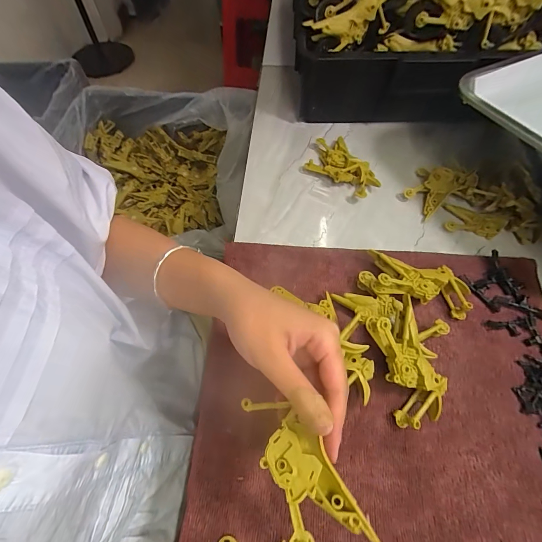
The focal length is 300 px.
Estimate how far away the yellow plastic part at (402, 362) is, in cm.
26.0
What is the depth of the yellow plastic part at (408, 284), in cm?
31.2
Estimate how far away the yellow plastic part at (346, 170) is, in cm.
41.4
